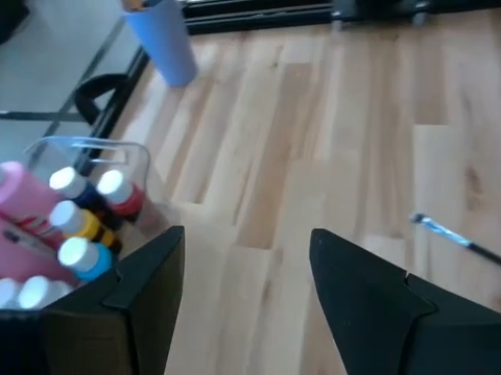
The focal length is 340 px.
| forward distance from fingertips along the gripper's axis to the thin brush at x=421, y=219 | 0.20 meters |
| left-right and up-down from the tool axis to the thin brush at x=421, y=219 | 0.19 meters right, 0.08 meters down |
